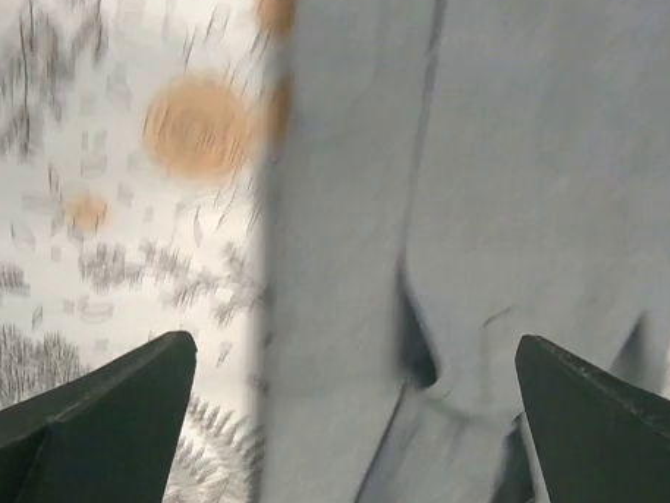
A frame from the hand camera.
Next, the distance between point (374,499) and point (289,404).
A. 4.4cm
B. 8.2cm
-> B
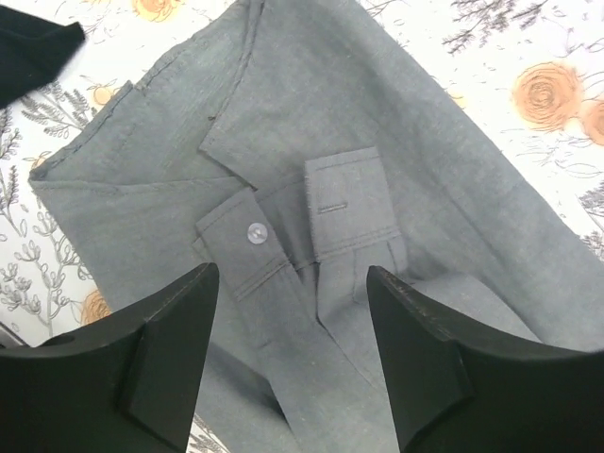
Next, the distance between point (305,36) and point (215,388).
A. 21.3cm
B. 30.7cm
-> A
